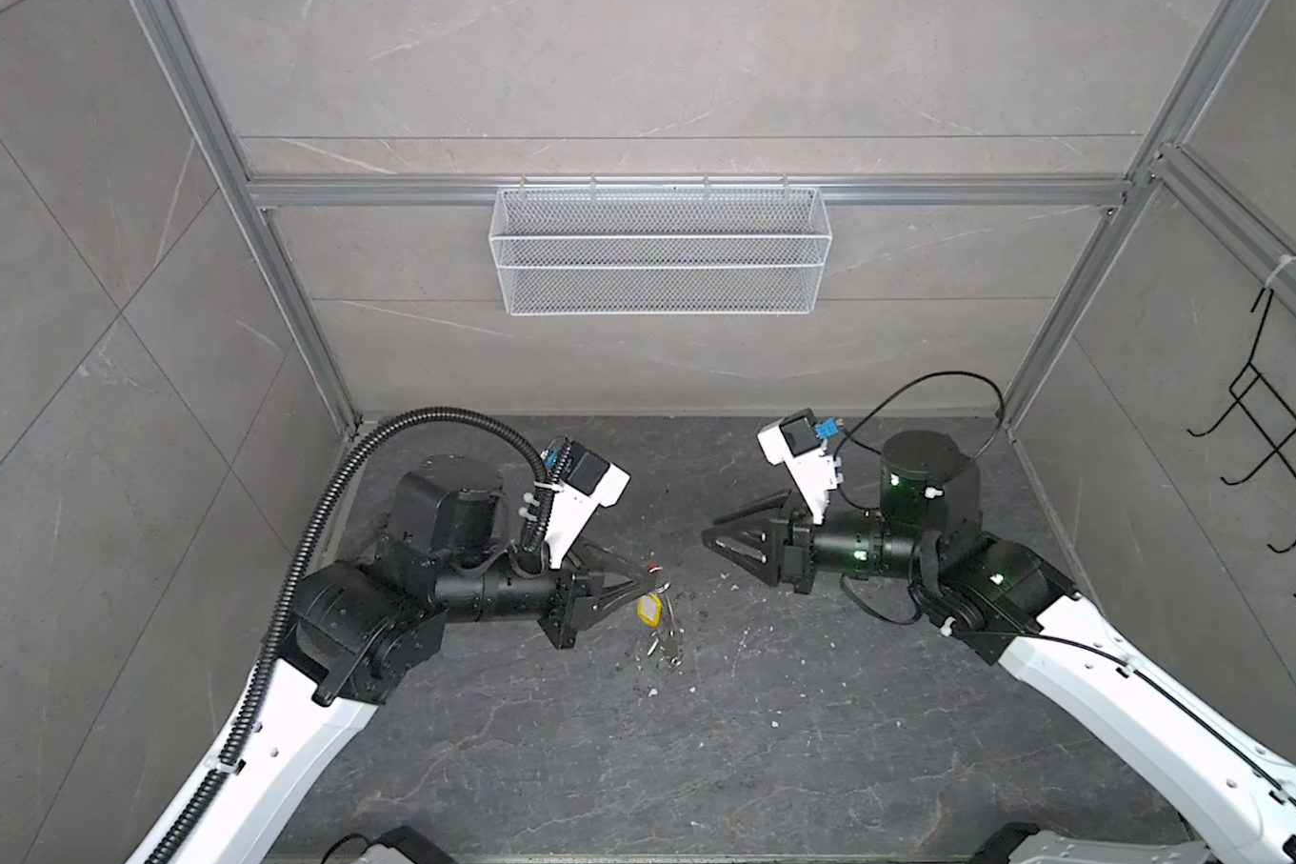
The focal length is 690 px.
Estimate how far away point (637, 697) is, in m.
0.908
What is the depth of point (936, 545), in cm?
52.3
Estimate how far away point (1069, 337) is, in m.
1.106
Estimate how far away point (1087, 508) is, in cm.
109.1
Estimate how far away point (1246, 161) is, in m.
0.795
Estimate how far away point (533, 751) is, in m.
0.866
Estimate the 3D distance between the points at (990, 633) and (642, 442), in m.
0.753
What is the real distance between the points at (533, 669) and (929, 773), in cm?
51.8
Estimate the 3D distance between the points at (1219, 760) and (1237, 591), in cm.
52.0
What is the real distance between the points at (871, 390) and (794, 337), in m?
0.199
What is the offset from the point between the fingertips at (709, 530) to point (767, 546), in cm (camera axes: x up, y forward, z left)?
-1.0, -4.9, -4.5
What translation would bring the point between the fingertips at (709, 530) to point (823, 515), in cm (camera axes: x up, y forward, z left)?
1.7, -5.5, -9.3
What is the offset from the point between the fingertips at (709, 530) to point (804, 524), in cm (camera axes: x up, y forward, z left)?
1.1, -8.5, -7.0
